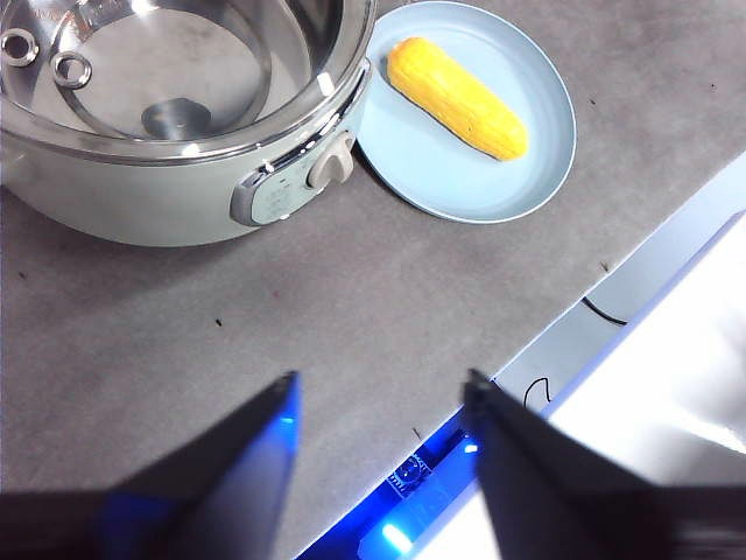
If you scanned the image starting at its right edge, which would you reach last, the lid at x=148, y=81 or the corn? The lid
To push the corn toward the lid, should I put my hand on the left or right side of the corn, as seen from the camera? Right
